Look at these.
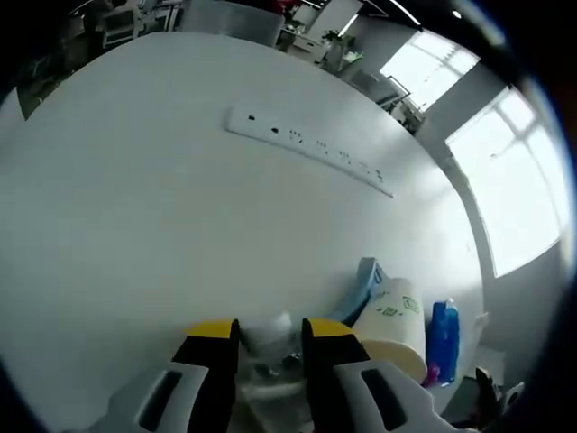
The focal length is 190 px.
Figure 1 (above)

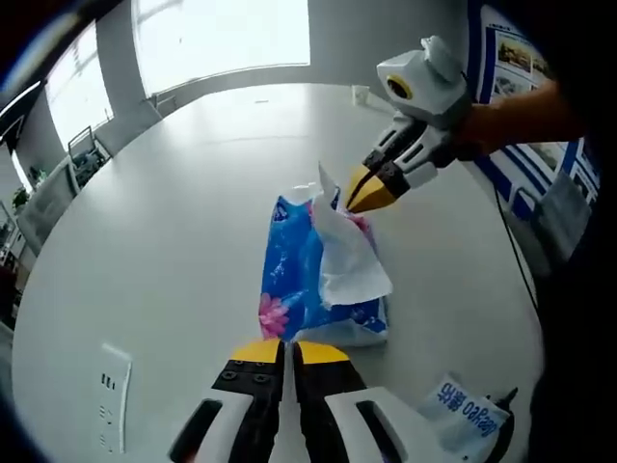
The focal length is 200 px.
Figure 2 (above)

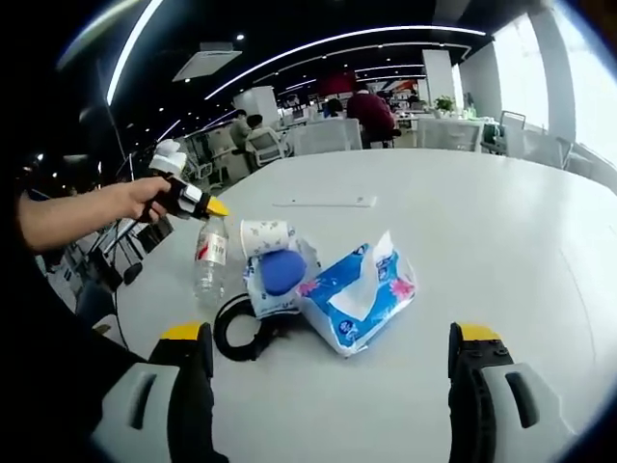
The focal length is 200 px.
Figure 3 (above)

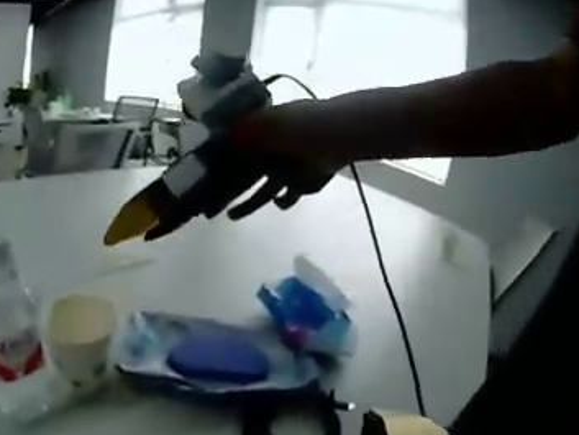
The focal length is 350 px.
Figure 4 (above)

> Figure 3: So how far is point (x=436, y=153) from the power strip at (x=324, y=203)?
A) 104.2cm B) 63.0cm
B
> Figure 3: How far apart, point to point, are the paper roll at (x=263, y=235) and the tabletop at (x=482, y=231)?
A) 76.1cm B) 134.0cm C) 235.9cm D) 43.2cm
D
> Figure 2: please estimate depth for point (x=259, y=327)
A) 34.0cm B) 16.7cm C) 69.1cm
B
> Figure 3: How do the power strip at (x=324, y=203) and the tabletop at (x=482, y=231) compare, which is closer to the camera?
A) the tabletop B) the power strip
A
